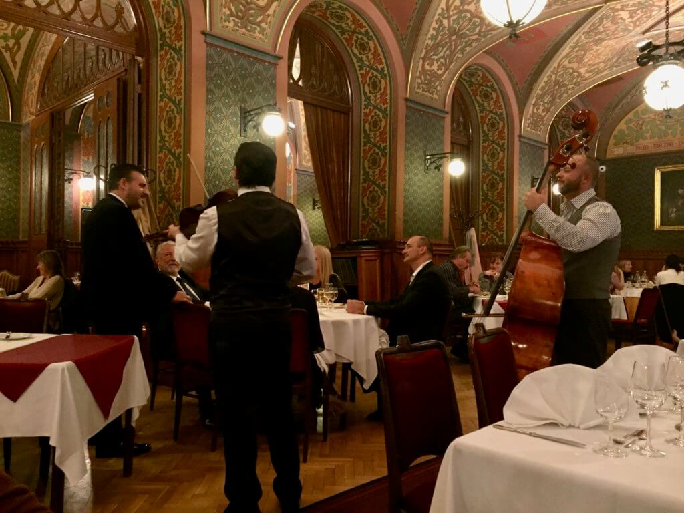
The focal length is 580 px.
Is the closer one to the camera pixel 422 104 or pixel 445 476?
pixel 445 476

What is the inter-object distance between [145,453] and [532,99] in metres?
8.68

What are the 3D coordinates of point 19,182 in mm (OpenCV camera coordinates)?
(-4945, -1133, 8930)

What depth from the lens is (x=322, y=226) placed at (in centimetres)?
1221

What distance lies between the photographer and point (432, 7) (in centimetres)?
725

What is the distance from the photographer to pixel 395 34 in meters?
7.44

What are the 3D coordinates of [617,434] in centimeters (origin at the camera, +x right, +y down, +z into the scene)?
(64, 41, 135)

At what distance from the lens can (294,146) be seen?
12414mm

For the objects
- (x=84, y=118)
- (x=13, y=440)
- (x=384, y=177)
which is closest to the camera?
(x=13, y=440)

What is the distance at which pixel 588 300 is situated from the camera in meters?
2.52

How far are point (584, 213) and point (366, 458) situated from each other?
173 centimetres

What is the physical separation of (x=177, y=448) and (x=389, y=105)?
5.45 m

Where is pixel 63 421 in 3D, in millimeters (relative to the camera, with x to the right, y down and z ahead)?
(-987, 584, 2064)

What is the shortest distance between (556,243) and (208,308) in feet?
5.85

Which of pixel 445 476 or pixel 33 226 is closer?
pixel 445 476

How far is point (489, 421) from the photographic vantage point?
1.79 metres

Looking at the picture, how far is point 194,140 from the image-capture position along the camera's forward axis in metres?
5.42

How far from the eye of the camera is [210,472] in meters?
2.93

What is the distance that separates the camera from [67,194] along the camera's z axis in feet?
32.1

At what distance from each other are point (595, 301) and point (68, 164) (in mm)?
9462

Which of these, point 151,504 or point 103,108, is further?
point 103,108

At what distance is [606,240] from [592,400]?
4.35ft

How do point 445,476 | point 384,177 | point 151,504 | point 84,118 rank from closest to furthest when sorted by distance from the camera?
point 445,476 → point 151,504 → point 384,177 → point 84,118
